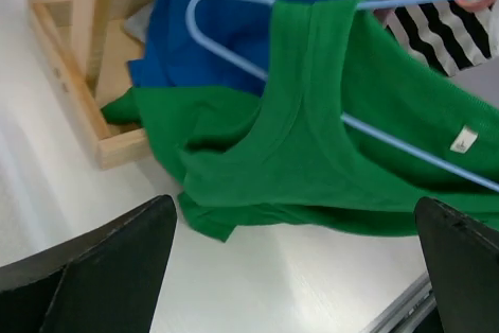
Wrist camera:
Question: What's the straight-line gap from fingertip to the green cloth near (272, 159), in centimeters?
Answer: 16.0

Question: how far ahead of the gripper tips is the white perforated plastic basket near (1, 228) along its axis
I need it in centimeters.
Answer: 12.1

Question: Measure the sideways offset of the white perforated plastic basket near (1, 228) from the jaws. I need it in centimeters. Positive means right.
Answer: -29.5

